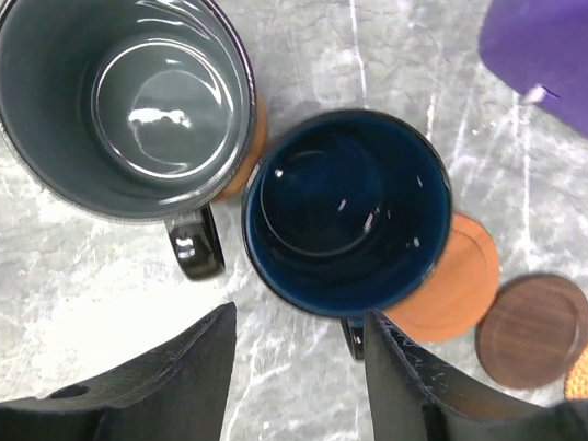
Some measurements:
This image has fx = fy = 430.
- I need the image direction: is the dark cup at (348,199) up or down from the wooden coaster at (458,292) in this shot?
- Up
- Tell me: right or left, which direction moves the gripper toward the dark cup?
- Right
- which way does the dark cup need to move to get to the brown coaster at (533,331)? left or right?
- Right
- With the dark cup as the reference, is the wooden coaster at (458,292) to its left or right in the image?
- Right
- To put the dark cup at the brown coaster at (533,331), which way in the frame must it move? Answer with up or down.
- Down
